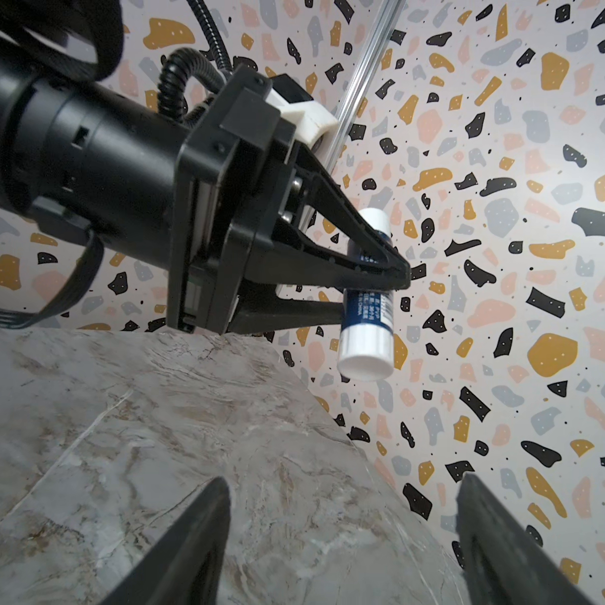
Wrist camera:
How far is the glue stick near [368, 307] from where the picture was taken?
0.155 m
From the wrist cam's point of view, where is the glue stick near [368, 307] relative to the gripper's aim, horizontally and vertically?
right by 0.012 m, up by 0.015 m
